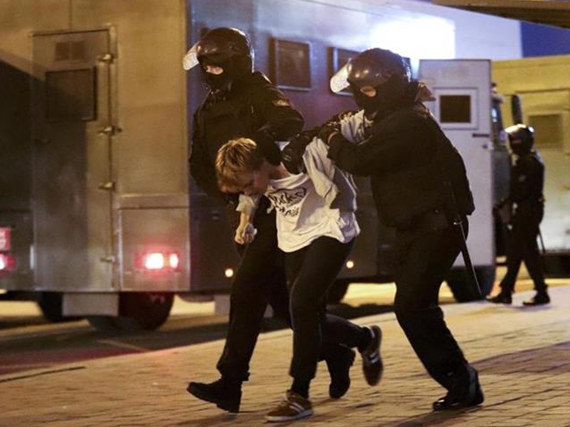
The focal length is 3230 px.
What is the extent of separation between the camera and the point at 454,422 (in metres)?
14.6

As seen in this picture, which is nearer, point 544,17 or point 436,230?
point 436,230

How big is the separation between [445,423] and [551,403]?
1.22 metres

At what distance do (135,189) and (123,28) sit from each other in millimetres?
1224

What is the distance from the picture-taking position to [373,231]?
27531 millimetres

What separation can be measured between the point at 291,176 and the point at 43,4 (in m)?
10.7

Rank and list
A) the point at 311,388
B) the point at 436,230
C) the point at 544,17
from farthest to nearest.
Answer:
the point at 544,17, the point at 311,388, the point at 436,230

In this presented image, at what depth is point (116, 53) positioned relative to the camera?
24.6m

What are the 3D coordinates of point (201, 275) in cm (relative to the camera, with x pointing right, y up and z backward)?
(-63, -47, -2441)

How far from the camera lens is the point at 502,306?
28.4 m

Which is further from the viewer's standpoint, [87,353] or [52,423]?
[87,353]

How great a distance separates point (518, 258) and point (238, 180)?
15.0 metres

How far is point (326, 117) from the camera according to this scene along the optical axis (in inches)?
1036

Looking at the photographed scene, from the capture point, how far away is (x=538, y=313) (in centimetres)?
2655

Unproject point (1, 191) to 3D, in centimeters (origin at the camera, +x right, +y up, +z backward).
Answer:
(-229, 18, -2609)

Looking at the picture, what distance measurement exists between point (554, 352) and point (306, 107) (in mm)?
6002

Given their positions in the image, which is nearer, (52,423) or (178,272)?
(52,423)

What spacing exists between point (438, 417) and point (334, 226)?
1.02 m

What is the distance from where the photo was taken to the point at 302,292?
593 inches

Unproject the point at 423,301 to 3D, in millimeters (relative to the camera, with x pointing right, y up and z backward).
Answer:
(648, -413, -15124)

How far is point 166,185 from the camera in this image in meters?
24.3

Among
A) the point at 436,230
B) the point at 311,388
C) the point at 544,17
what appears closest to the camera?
the point at 436,230

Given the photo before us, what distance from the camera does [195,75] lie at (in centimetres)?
2428
